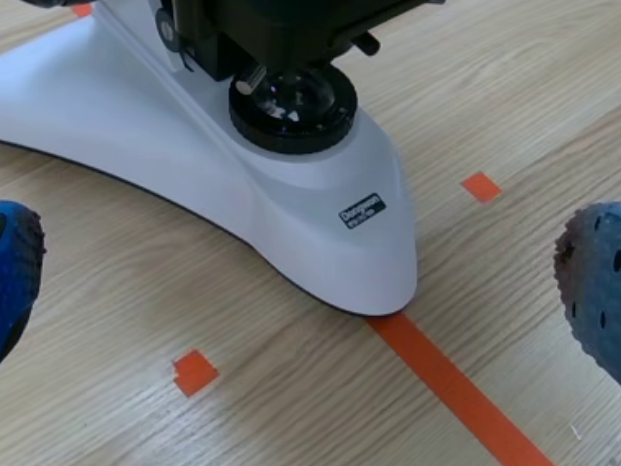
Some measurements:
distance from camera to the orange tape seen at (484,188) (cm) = 40
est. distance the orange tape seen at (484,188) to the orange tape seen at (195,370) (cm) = 21
